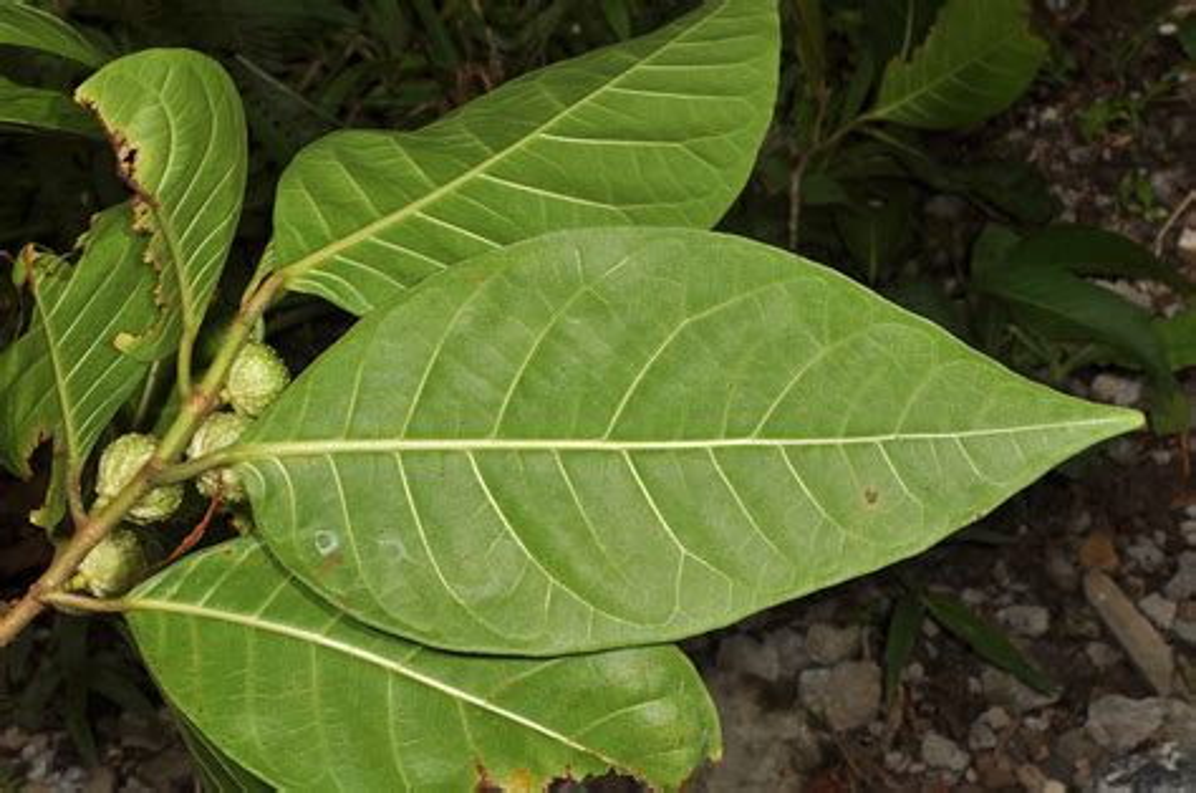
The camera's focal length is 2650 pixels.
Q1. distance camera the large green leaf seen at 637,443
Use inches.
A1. About 18.3 in

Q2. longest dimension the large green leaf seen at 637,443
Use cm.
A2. About 15.3 cm

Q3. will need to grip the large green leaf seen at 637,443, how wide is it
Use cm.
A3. About 7.2 cm

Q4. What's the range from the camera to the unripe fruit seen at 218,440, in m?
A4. About 0.484 m

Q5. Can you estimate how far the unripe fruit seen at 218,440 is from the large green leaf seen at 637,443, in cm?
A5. About 7.9 cm

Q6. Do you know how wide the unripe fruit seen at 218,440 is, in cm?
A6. About 1.2 cm

